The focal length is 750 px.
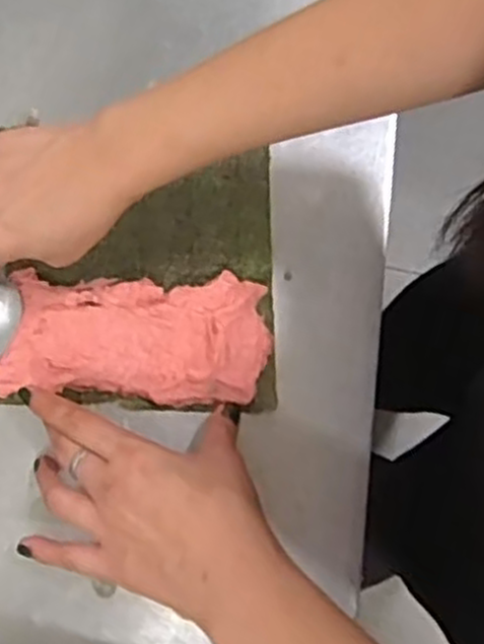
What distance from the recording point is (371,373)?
49.2 cm

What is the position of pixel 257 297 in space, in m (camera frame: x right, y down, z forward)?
(0.008, -0.018, 0.488)

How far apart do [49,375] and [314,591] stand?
7.82 inches

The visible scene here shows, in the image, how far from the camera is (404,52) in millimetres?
322

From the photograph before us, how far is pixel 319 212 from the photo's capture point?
519 millimetres

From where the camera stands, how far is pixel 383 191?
521mm

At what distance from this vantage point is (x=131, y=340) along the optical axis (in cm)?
48.2

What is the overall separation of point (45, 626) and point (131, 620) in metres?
0.048

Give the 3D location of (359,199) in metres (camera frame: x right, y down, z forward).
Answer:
(0.079, -0.086, 0.522)

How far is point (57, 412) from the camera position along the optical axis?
0.440m

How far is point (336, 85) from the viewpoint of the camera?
33.4 cm

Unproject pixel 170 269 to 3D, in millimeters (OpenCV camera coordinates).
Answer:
(-48, -36, 499)

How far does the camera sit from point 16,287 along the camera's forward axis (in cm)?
47.4

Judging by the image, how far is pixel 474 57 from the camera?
1.052 ft
